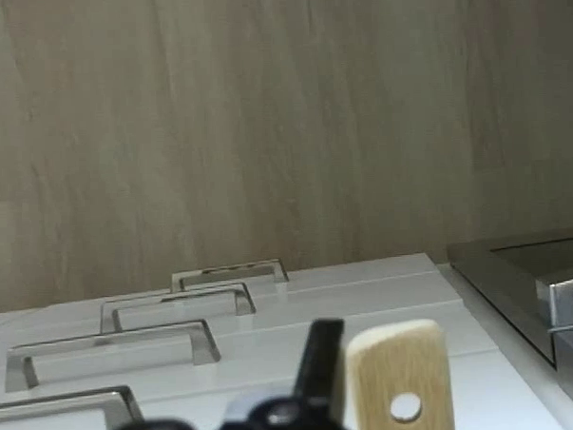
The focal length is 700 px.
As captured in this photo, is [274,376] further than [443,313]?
No

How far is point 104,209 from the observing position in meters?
1.184

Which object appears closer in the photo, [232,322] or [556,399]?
[556,399]

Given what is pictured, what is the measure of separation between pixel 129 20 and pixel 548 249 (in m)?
0.756

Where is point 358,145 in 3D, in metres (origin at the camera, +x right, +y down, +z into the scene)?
(0.118, -0.113, 1.132)

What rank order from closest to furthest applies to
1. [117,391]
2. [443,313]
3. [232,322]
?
1. [117,391]
2. [443,313]
3. [232,322]

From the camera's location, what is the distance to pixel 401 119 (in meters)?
1.122

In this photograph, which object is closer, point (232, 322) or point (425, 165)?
point (232, 322)

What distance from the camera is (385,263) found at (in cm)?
93.2

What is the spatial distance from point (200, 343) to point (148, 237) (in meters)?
0.683

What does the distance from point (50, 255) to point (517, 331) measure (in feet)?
2.909

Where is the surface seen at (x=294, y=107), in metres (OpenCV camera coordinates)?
(0.015, -0.170, 1.142)

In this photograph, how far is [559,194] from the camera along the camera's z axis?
3.587 feet

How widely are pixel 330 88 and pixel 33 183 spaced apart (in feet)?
1.618

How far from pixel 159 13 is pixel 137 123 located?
0.173 m

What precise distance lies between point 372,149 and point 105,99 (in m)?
0.427

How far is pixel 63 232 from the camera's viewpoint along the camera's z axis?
1192 mm

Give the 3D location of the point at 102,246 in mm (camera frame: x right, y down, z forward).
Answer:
(-291, 54, 1186)

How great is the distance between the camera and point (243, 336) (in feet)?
1.943

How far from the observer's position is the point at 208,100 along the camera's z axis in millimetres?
1158

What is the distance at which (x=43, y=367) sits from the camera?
540 mm

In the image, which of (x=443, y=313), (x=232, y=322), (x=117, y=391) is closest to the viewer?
(x=117, y=391)

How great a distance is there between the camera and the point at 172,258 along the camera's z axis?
117.5 cm
